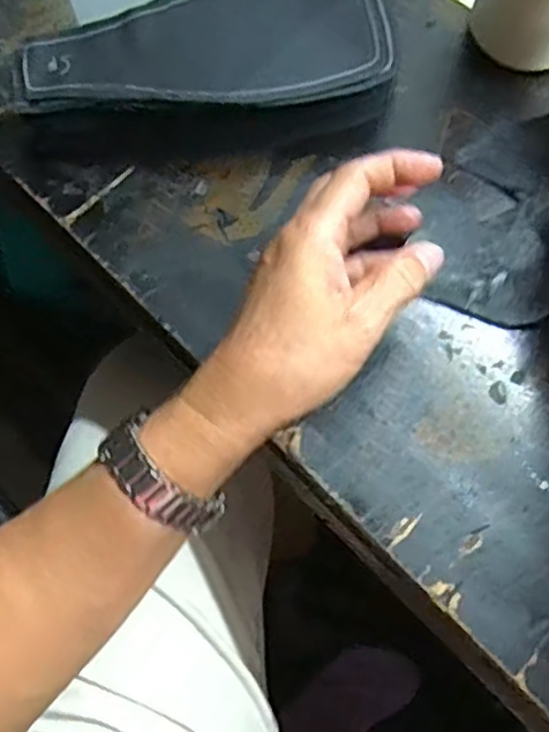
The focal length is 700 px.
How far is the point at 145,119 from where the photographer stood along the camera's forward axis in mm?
374

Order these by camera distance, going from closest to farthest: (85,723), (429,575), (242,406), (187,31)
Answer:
(242,406) < (429,575) < (187,31) < (85,723)

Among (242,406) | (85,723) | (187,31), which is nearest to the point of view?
(242,406)

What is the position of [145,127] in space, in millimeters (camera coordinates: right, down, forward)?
(-69, -128, 376)

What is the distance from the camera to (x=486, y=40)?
1.287 feet

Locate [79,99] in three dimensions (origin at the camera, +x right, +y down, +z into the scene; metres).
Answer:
(-0.102, -0.139, 0.365)

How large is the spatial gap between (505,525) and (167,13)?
301mm

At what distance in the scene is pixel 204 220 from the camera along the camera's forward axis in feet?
1.244

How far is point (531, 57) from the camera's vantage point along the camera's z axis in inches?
15.09

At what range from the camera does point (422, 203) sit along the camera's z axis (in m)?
0.372

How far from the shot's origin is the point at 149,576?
0.314 m

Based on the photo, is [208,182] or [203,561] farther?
[203,561]

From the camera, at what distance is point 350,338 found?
0.279 m

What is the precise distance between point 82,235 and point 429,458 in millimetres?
213

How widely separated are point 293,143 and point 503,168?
113 millimetres

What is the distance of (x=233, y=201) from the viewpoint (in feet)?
1.250

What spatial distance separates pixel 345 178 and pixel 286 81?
7.9cm

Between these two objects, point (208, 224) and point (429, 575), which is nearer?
point (429, 575)

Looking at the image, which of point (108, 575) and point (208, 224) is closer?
point (108, 575)

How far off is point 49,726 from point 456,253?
1.108 feet

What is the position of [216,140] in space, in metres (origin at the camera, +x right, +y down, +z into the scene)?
(-0.031, -0.122, 0.378)

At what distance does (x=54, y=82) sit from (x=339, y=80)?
14.5 centimetres

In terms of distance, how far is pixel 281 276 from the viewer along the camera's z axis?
0.942 feet
